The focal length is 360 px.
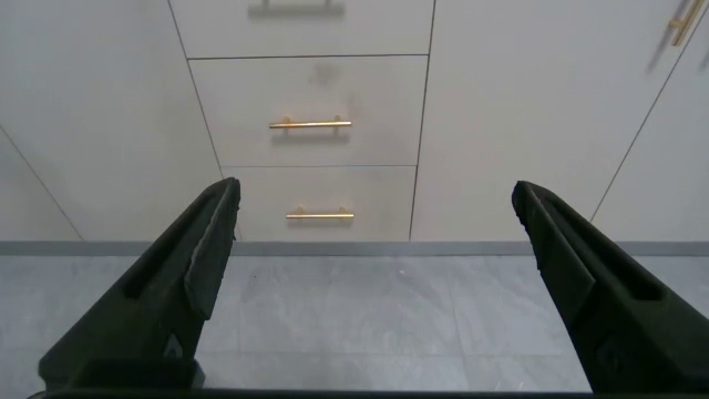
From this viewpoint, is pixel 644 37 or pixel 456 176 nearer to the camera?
pixel 644 37

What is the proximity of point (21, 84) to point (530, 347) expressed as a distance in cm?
111.0

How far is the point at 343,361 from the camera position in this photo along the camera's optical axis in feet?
2.591

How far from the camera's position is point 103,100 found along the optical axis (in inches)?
26.25

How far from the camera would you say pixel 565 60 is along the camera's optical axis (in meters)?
0.599

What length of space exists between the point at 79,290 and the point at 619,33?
53.68 inches

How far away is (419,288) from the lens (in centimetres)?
89.5

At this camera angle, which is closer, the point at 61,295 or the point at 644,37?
the point at 644,37

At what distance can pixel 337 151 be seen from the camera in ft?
2.360

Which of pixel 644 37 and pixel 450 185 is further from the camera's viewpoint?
pixel 450 185

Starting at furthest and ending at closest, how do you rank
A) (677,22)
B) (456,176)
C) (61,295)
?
(61,295)
(456,176)
(677,22)

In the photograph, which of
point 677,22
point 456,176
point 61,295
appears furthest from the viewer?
point 61,295

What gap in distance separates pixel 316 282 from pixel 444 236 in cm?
34.4

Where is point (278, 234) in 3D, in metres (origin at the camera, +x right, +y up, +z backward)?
(-0.180, -0.082, -0.887)

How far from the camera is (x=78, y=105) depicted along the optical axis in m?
0.676

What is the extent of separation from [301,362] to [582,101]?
0.764 meters

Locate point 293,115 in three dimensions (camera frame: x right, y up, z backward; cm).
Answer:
(-11.0, 15.7, -67.2)

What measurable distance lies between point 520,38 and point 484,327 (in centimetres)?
59.1

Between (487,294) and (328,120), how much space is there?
1.843 ft

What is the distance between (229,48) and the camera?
0.595 meters

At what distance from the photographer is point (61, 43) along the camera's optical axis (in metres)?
0.599

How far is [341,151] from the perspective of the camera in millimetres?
719

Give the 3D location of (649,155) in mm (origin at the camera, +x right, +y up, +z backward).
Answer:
(606, 93, -734)
